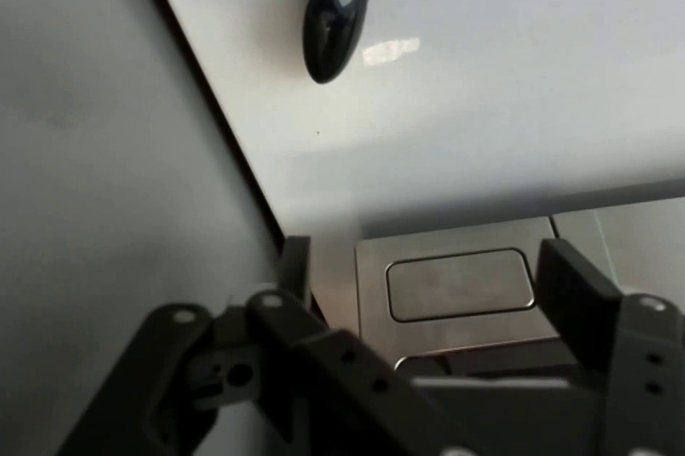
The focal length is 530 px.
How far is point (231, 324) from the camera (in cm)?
11.7
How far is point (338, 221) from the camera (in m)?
0.30
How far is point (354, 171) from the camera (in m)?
0.27
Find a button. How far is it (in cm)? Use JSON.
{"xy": [460, 284], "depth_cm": 24.8}
